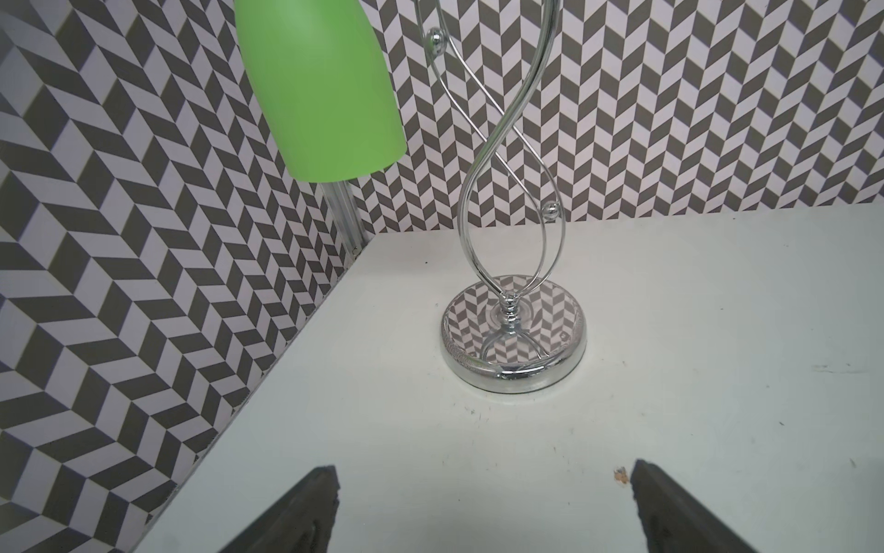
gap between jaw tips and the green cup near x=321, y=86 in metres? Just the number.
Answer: 0.191
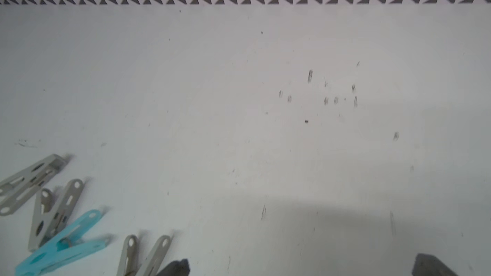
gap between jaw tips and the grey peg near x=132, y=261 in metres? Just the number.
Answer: 0.140
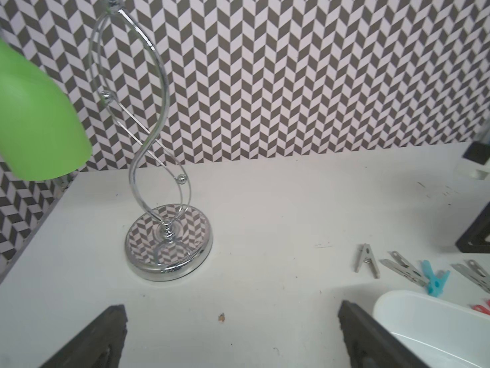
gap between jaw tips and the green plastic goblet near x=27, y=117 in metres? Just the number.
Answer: 0.243
